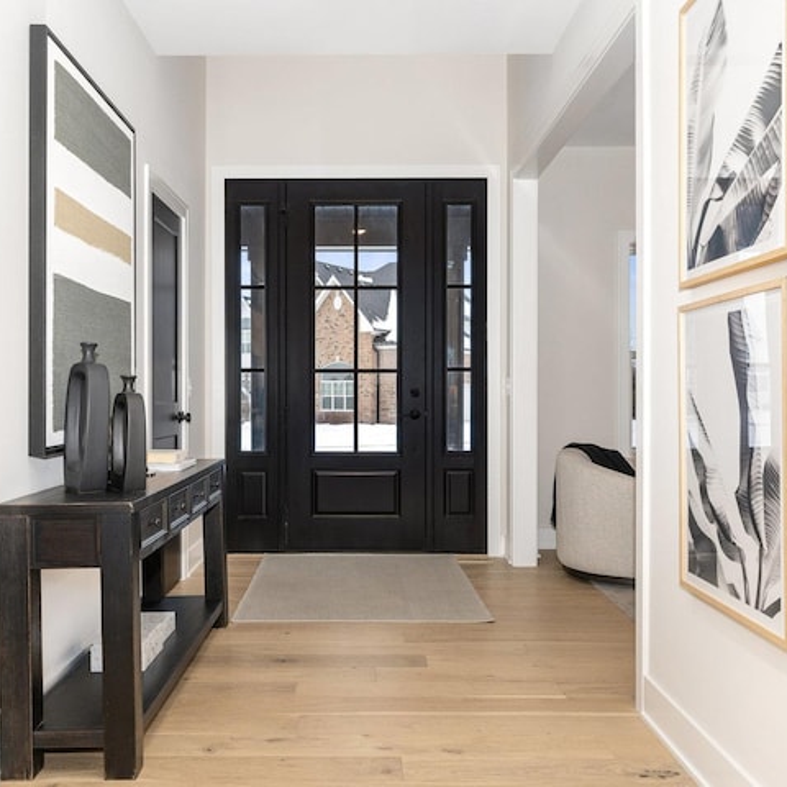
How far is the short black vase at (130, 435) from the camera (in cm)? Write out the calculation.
Opposite edges: (128, 375), (128, 495)
True size ≈ 37.1 cm
Apparent size = 495 - 375 = 120 px
Focal length ≈ 820 px
Depth = focal length × true size / apparent size = 820 × 37.1 / 120 = 253.5 cm
